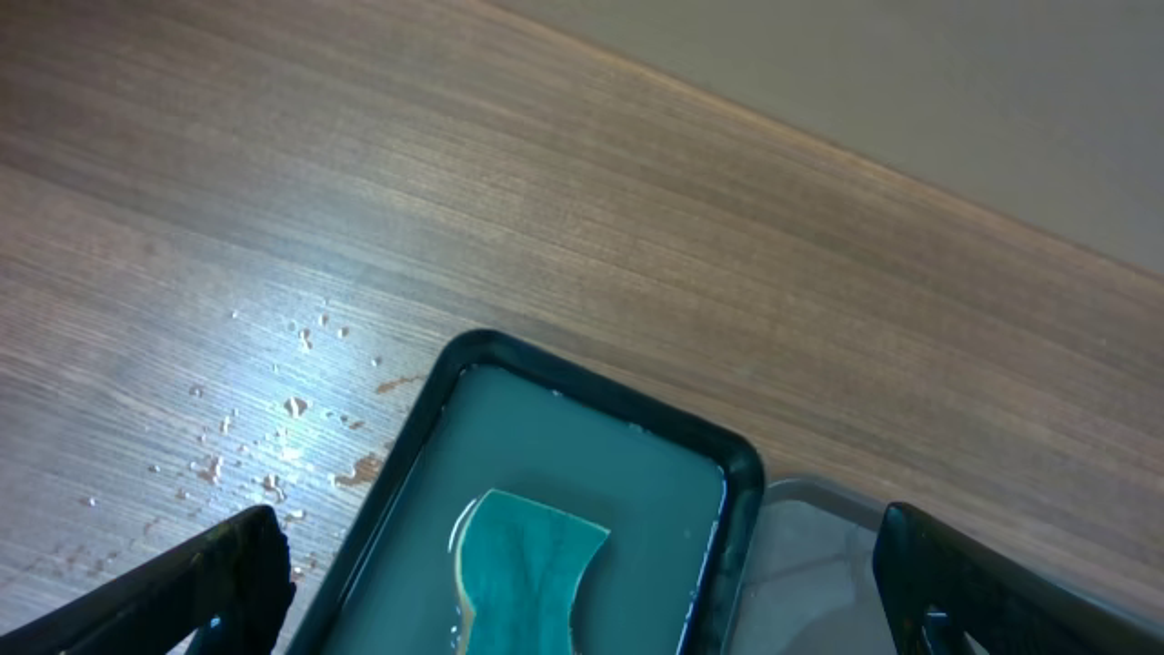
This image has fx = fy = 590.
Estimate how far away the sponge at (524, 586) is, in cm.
28.5
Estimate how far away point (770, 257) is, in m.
0.417
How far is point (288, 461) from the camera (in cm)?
32.1
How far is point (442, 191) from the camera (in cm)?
40.1
